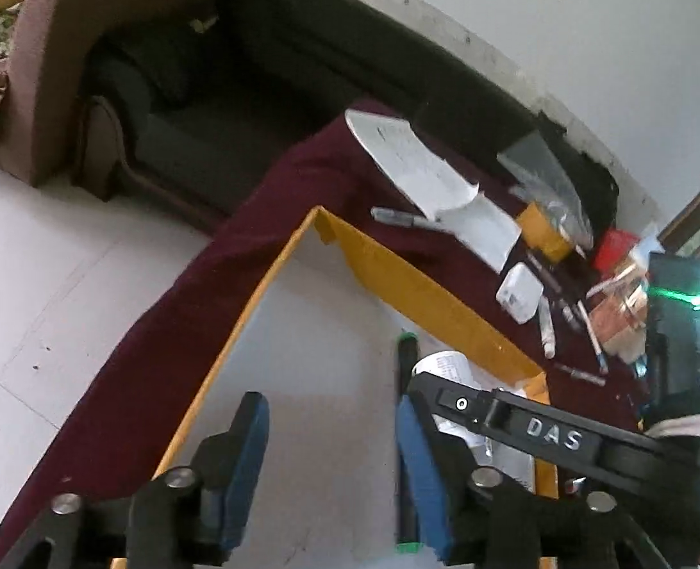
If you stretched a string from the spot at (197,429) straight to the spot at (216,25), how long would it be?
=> The 3D distance between the spot at (197,429) and the spot at (216,25) comes to 1496mm.
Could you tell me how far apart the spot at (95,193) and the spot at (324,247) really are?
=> Measured in 3D, the distance from the spot at (95,193) to the spot at (324,247) is 1225mm.
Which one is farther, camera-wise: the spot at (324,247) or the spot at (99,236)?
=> As for the spot at (324,247) and the spot at (99,236), the farther away is the spot at (99,236).
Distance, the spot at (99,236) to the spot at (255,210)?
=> The Euclidean distance from the spot at (99,236) to the spot at (255,210) measures 983mm.
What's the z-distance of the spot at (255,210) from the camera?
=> As far as I can tell, the spot at (255,210) is 292mm from the camera.
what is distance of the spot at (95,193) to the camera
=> The z-distance from the camera to the spot at (95,193) is 1107mm.
